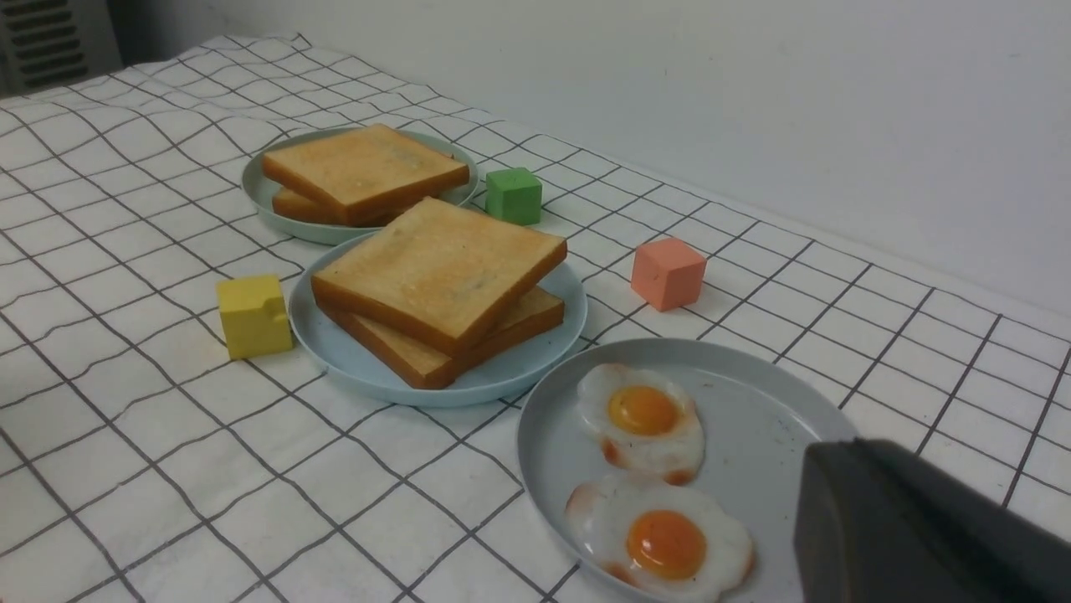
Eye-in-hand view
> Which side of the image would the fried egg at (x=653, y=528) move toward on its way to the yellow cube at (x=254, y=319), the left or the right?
Left
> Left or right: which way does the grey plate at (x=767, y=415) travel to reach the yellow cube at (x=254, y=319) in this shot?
Left
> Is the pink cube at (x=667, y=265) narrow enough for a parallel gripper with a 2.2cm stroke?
No
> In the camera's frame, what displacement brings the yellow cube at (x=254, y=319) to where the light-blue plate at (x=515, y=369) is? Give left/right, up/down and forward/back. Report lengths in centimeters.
Right: 15cm, down: 3cm, forward: 2cm
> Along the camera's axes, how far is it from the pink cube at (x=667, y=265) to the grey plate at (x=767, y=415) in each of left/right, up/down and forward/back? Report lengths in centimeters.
Right: 5cm, down: 9cm, back: 7cm
